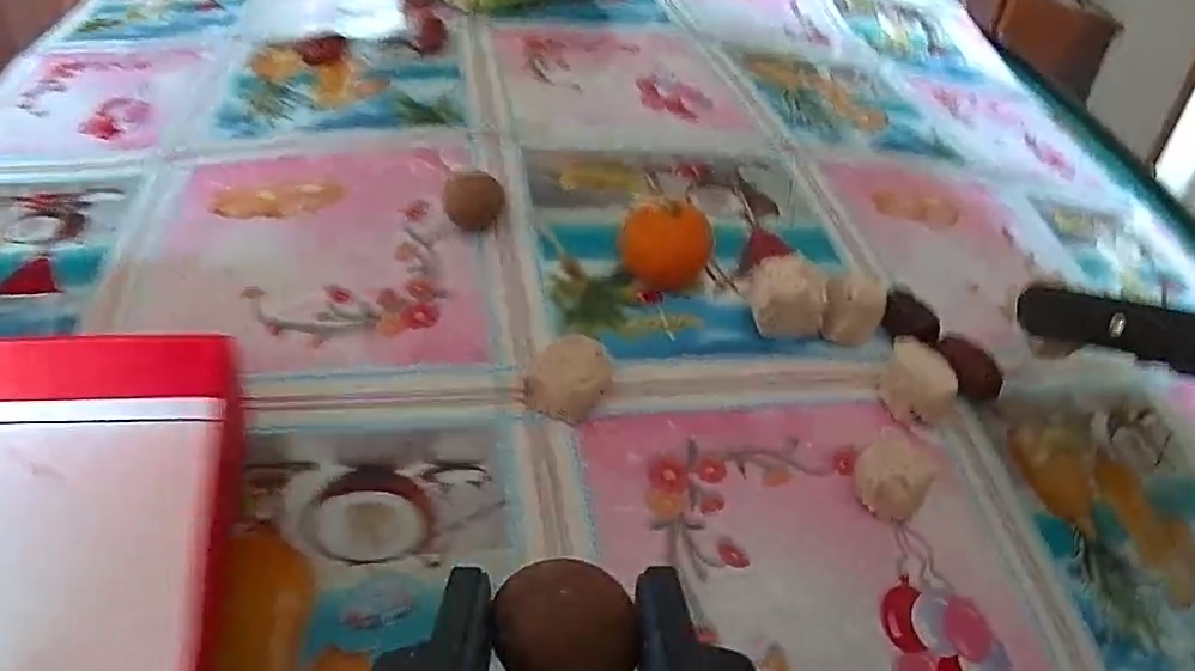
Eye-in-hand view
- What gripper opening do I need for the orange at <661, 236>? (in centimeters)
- 3.2 cm.
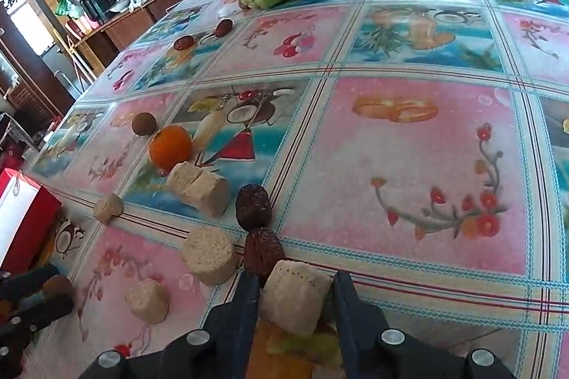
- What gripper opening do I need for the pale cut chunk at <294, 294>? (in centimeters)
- 2.4 cm.
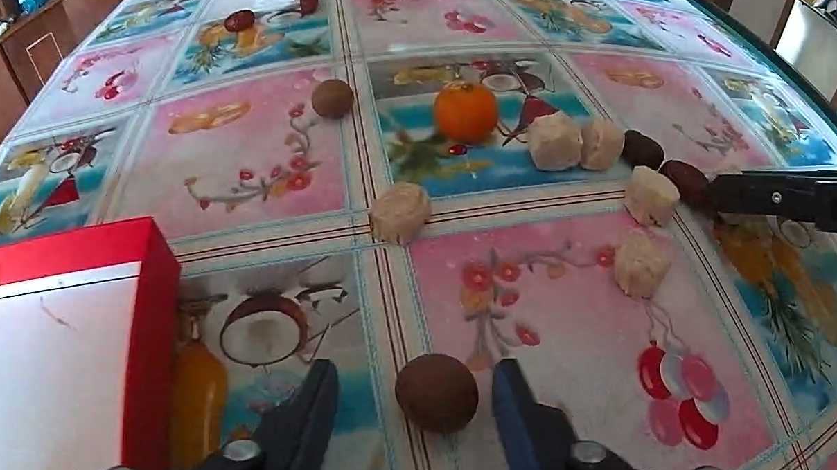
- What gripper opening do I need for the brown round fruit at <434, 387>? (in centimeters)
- 2.4 cm.
